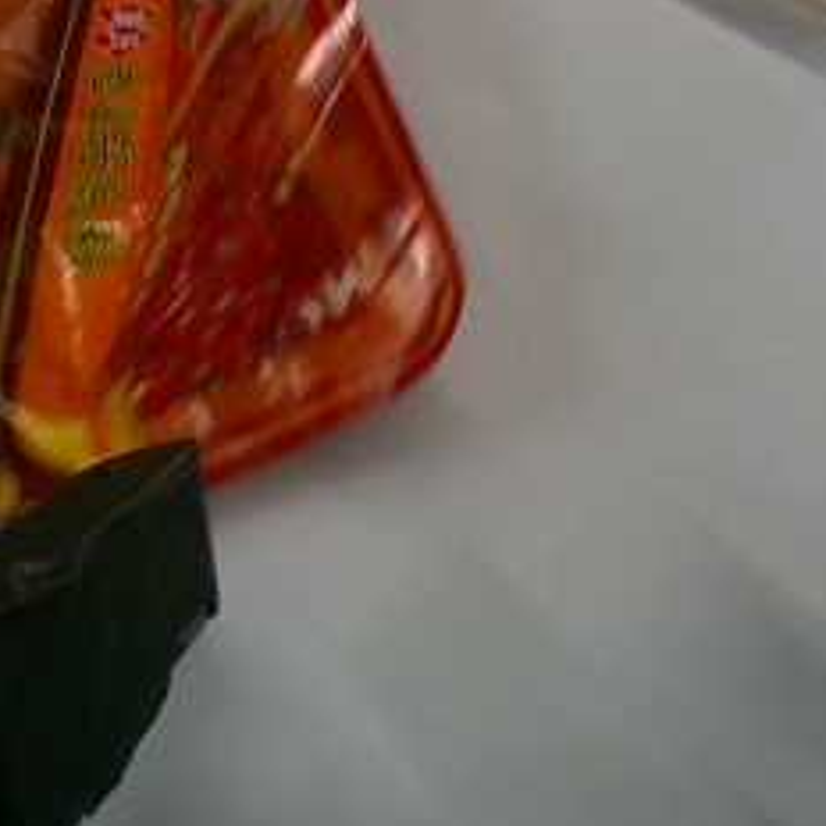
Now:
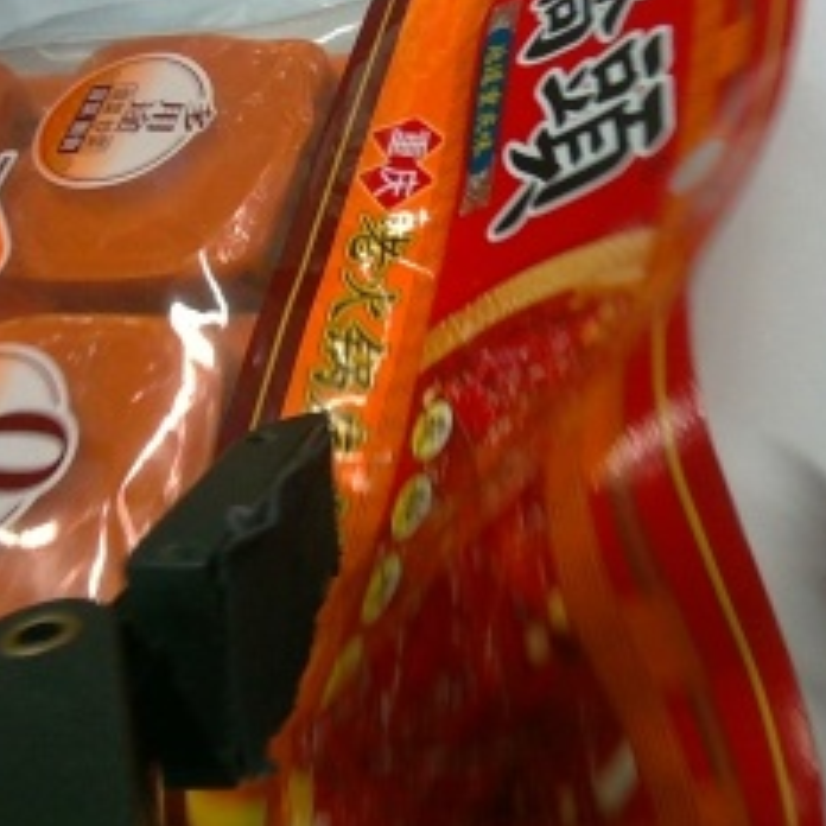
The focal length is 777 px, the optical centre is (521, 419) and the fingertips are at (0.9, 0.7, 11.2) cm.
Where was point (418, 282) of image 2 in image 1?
[151, 106]
